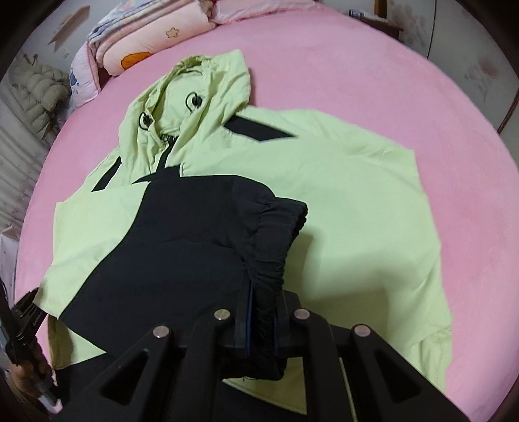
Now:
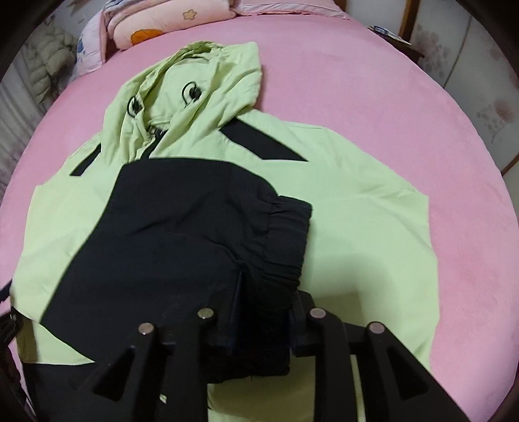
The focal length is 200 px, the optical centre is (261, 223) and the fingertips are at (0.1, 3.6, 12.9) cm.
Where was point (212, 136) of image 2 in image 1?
[218, 132]
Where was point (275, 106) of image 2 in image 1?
[266, 99]
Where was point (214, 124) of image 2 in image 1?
[218, 122]
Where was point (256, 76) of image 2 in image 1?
[245, 78]
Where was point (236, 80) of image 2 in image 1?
[230, 84]
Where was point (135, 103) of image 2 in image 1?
[145, 117]
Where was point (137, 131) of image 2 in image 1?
[152, 140]
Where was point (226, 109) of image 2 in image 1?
[226, 109]
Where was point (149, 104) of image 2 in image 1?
[157, 117]
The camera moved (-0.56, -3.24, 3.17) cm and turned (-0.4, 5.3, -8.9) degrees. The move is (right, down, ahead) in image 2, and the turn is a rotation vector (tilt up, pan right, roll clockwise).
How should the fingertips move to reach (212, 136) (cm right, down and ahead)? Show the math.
Match in image 1: (218, 132)
Lens distortion: too large to triangulate
Estimated depth: about 17.8 cm
Right of the camera: about -4.7 cm
Down from the camera: about -8.4 cm
Offset = (right, down, depth) - fingertips = (-4.7, -8.4, 17.8) - (0.1, 3.6, 12.9) = (-4.8, -12.0, 4.9) cm
Between the fingers? no
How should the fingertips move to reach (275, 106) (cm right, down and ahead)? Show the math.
Match in image 1: (266, 99)
Lens distortion: too large to triangulate
Estimated depth: about 22.1 cm
Right of the camera: about 1.8 cm
Down from the camera: about -14.8 cm
Offset = (right, down, depth) - fingertips = (1.8, -14.8, 22.1) - (0.1, 3.6, 12.9) = (1.7, -18.4, 9.2) cm
Between the fingers? no
